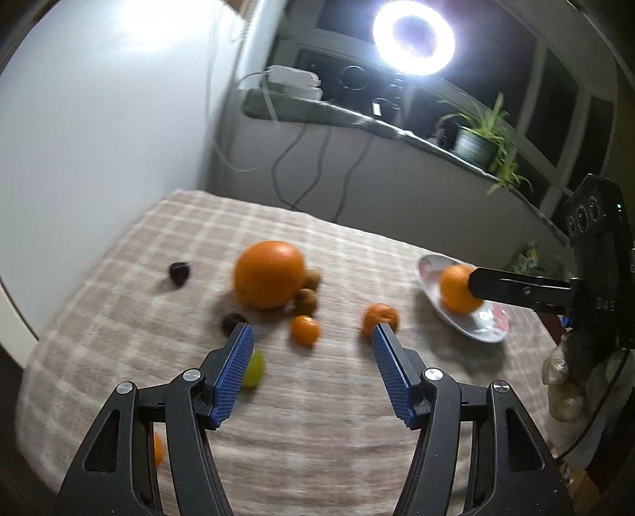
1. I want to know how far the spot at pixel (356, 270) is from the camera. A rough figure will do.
33 cm
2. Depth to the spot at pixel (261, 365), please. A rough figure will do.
17 cm
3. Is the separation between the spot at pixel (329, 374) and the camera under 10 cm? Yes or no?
No
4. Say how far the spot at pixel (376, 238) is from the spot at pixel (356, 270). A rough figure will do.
12 cm
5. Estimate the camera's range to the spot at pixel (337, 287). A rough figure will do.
29 cm
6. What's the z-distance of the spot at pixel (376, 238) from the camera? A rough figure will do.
42 cm
